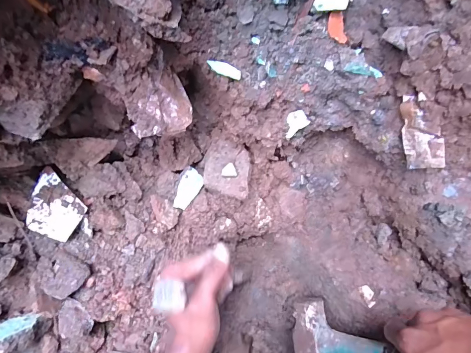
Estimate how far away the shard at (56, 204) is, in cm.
40.3
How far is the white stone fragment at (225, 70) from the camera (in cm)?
38.1
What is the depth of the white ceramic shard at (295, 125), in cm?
43.0
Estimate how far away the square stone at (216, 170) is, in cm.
46.3
